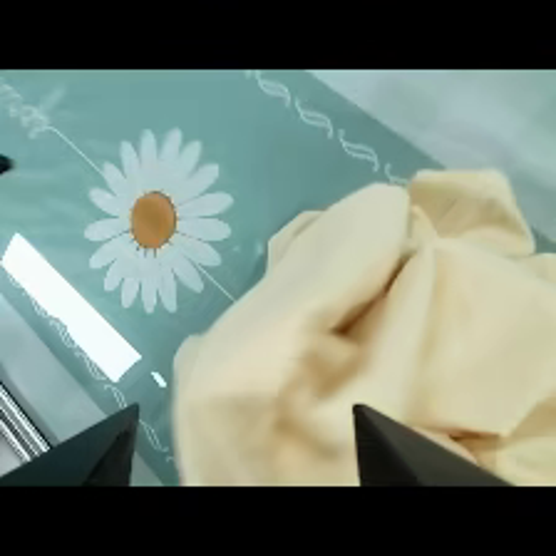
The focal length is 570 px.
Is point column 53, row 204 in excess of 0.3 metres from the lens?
Yes
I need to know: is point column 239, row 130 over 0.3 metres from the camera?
Yes
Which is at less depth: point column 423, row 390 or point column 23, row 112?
Point column 423, row 390
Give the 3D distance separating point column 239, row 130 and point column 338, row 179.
0.077 metres
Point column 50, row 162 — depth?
0.455 metres
